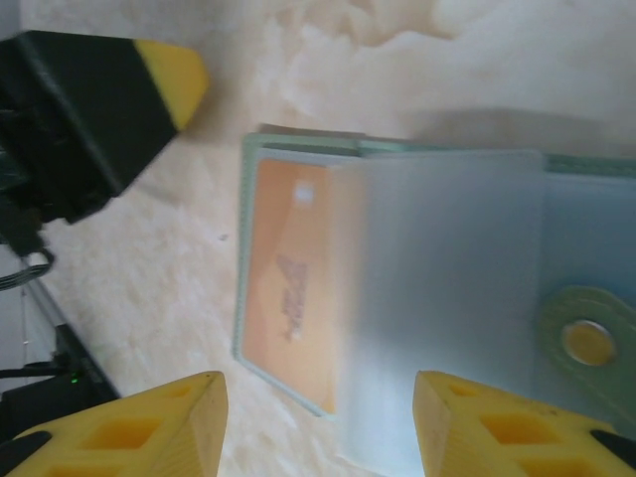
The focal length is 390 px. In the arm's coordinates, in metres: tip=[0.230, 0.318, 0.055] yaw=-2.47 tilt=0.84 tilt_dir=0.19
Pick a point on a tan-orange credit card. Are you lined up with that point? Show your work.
Tan-orange credit card: at (288, 327)
Where the gripper would land, going straight down: (397, 353)
Offset right in the image ≈ -0.058 m
Offset up in the image ≈ -0.007 m, ignoring height (the point only appears above the landing spot because of the viewpoint)
Image right, in the arm's axes = (cos(yaw), sin(yaw)) = (cos(-2.47), sin(-2.47)) = (-0.783, -0.622)
Image up, in the arm's axes = (-sin(yaw), cos(yaw)) = (0.622, -0.783)
Move = offset right × image right + offset up × image up = -0.058 × (-0.783, -0.622) + (-0.007) × (0.622, -0.783) = (0.041, 0.042) m
Target = tip + move = (0.230, 0.318) + (0.041, 0.042) = (0.271, 0.360) m
Length of the move = √(0.041² + 0.042²) = 0.059 m
Lined up (within 0.02 m)? 0.059 ≥ 0.02, so no
